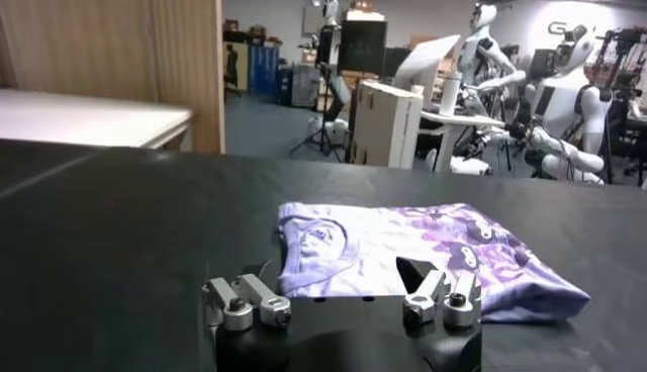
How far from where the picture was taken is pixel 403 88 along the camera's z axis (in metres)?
2.74

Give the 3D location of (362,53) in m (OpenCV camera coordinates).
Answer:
(0.256, -0.890, 2.204)

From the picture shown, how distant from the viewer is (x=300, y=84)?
20.297 feet

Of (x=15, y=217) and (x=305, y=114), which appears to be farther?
(x=305, y=114)

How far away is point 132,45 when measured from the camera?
4.351 ft

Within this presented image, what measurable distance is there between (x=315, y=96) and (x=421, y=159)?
3.18 m

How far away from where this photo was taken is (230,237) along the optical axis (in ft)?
1.32

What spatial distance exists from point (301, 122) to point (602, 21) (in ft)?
19.87

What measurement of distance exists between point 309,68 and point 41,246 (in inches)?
242.05

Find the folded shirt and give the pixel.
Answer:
(404, 253)

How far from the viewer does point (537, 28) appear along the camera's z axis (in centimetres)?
690.0

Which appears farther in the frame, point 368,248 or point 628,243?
point 628,243

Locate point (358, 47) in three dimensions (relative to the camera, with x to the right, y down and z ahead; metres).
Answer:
(0.229, -0.930, 2.202)

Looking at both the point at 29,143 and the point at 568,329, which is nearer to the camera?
the point at 568,329

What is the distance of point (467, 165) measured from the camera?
2.92m

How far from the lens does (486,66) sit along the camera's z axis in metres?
2.79

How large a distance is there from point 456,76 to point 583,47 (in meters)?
0.94

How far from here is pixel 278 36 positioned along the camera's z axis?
21.848ft
